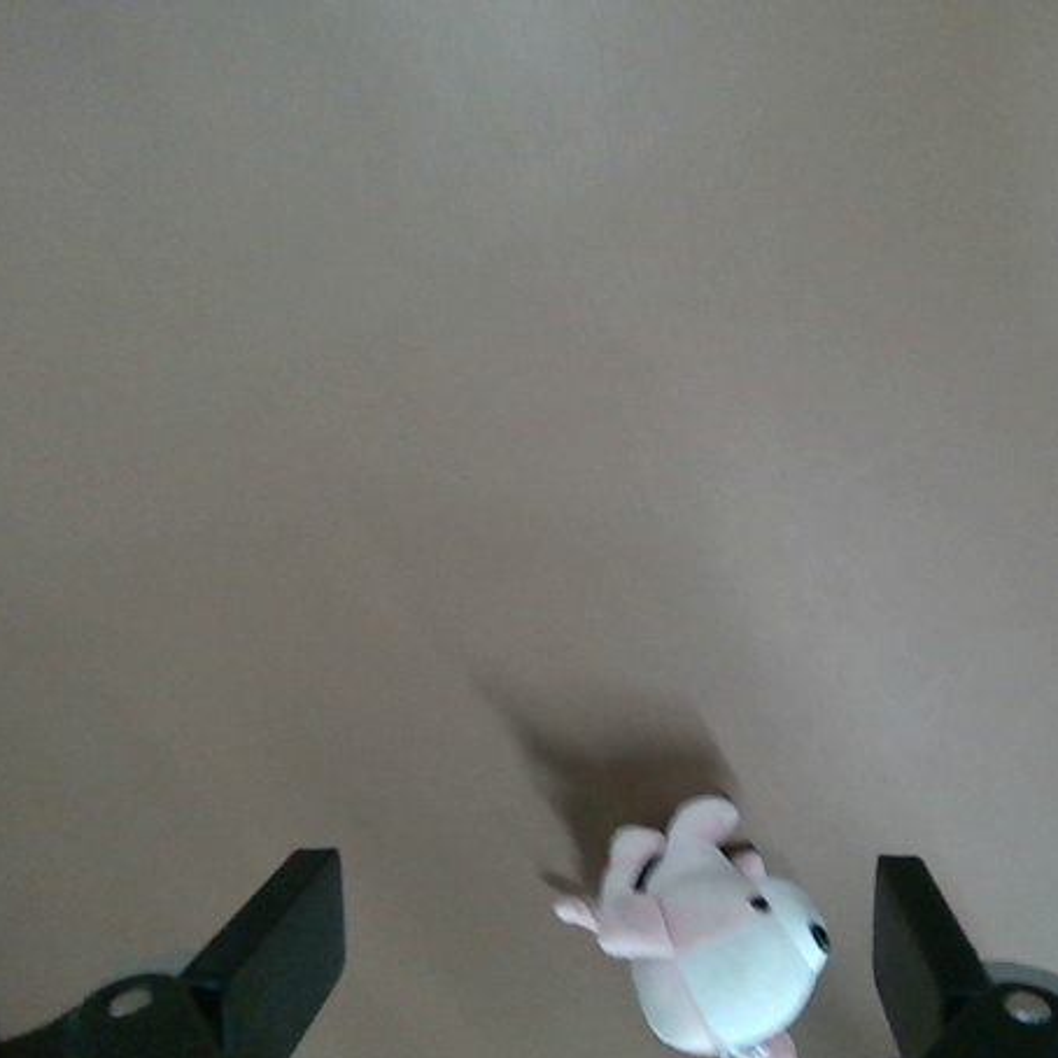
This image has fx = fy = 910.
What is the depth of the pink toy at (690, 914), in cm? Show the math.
True size ≈ 15.7 cm
Endpoints: (620, 829), (787, 1032)
Size in the image = √((787 − 620)² + (1032 − 829)²) = 263 px
Depth = focal length × true size ÷ size in the image = 910 × 15.7 ÷ 263 = 54.3 cm
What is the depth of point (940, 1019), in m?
0.114
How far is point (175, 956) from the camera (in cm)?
61.6
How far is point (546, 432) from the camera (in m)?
0.523
